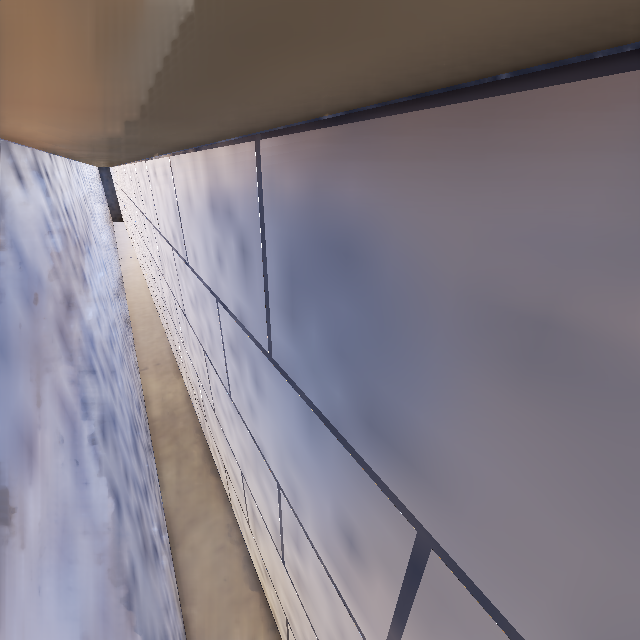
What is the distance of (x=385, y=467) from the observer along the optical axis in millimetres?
181

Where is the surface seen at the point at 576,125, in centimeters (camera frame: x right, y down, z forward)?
(6.5, -4.9, 7.5)

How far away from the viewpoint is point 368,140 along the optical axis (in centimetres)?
13.4

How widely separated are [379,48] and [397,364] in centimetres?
12.2

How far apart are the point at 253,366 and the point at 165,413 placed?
3.966 feet

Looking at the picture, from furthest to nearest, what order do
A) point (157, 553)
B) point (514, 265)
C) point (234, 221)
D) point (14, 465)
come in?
point (157, 553), point (234, 221), point (14, 465), point (514, 265)

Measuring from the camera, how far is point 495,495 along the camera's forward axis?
120 mm

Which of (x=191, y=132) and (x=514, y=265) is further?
(x=191, y=132)

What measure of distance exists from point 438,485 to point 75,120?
11.82 inches

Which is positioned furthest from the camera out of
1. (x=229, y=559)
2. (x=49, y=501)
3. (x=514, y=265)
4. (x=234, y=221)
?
(x=229, y=559)

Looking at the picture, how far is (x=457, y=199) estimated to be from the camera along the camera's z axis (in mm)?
106

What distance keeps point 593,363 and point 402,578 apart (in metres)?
0.193

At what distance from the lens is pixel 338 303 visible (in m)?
0.184

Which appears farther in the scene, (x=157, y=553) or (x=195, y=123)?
(x=157, y=553)

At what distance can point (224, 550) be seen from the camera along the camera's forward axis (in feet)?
2.843

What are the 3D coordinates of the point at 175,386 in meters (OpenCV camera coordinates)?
(-0.741, 0.341, 1.520)

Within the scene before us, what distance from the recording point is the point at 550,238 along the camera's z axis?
85 mm

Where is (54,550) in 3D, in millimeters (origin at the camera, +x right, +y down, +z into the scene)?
(-181, 157, 202)

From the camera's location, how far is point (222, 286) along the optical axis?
41.9 centimetres

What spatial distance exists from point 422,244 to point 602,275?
58 millimetres

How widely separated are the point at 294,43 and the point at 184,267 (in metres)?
0.676

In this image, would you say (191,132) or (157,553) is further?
(157,553)

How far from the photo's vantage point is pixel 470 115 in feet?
0.315
